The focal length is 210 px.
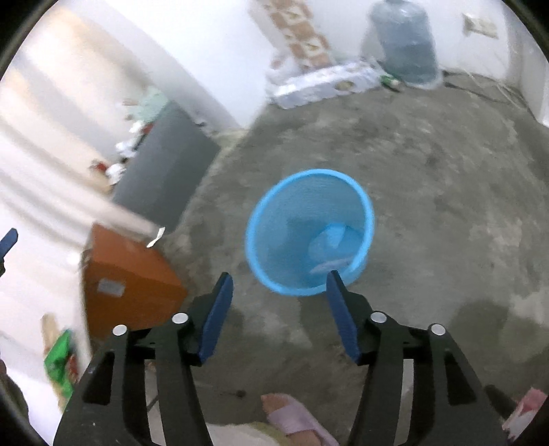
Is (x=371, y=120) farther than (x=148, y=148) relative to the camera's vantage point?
No

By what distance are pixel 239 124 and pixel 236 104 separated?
120 mm

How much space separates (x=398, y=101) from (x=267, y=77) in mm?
781

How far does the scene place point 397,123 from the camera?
0.64 m

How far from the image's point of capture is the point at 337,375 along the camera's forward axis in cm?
42.5

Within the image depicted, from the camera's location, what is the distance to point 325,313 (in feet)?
1.70

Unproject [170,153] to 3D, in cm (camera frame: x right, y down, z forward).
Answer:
(-56.6, -37.9, 92.9)

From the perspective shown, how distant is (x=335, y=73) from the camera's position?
0.81 meters

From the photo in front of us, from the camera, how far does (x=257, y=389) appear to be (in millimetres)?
506

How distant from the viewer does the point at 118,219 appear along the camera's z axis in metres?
0.93

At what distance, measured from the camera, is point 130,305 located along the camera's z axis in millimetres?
614

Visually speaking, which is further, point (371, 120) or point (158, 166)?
point (158, 166)

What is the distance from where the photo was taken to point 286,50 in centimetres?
97.8

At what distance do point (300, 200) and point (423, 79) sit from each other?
0.78 meters

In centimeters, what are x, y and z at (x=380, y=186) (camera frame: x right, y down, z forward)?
(30.0, -12.3, 58.4)

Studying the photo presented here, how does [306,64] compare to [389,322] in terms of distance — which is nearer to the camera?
[389,322]

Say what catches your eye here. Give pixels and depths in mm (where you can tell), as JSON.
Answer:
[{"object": "bottle", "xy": [331, 266]}, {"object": "bin", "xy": [260, 240], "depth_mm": 473}]

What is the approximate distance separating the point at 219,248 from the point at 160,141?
623 mm
